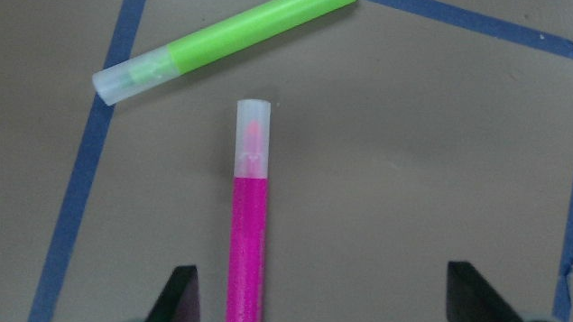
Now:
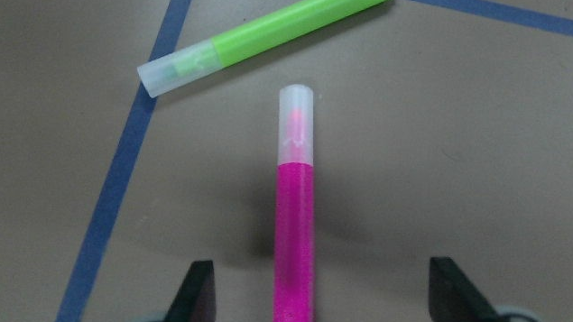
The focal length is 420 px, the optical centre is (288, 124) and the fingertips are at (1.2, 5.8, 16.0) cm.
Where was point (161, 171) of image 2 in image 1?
[122, 178]
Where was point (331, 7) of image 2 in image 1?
[292, 15]
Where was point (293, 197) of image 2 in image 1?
[247, 210]
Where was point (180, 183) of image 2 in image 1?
[141, 190]
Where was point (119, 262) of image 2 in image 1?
[86, 262]
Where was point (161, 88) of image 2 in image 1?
[117, 97]
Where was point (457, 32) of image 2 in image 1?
[417, 40]
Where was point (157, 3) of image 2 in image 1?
out of view
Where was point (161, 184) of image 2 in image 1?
[122, 190]
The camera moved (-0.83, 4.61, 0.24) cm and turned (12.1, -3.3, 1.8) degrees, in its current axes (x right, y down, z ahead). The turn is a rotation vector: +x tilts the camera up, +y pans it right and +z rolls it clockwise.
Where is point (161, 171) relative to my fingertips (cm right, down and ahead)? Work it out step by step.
Match in image 1: (122, 178)
Lens distortion: small
Without the rotation = (122, 178) rotated by (-12.1, 3.3, -1.8) degrees = (145, 275)
Parallax in y = 275 − 171 = 104 px
Pixels from centre = 275 − 124 = 151 px
Depth = (focal length × move down − pixels from centre × move ahead) ÷ parallax = (420 × 4.61 − 151 × 0.24) ÷ 104 = (1936.2 − 36.24) ÷ 104 = 1899.96 ÷ 104 = 18.3 cm
Right of the camera = (x − centre x) × depth ÷ focal length = (161 − 288) × 18.3 ÷ 420 = -5.5 cm
Down from the camera = (y − centre y) × depth ÷ focal length = (171 − 124) × 18.3 ÷ 420 = 2.0 cm
From the fingertips = (right, down, depth) − fingertips = (-5.5, 2.0, 18.3) − (1.2, 5.8, 16.0) = (-6.7, -3.8, 2.3) cm
Between the fingers? no
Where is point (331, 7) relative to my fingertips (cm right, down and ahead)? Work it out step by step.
Match in image 1: (292, 15)
Lens distortion: small
Without the rotation = (292, 15) rotated by (-12.1, 3.3, -1.8) degrees = (314, 105)
Parallax in y = 105 − 7 = 98 px
Pixels from centre = 105 − 124 = -19 px
Depth = (focal length × move down − pixels from centre × move ahead) ÷ parallax = (420 × 4.61 − (-19) × 0.24) ÷ 98 = (1936.2 − (-4.56)) ÷ 98 = 1940.76 ÷ 98 = 19.8 cm
Right of the camera = (x − centre x) × depth ÷ focal length = (331 − 288) × 19.8 ÷ 420 = 2.0 cm
Down from the camera = (y − centre y) × depth ÷ focal length = (7 − 124) × 19.8 ÷ 420 = -5.5 cm
From the fingertips = (right, down, depth) − fingertips = (2.0, -5.5, 19.8) − (1.2, 5.8, 16.0) = (0.8, -11.3, 3.8) cm
Between the fingers? no
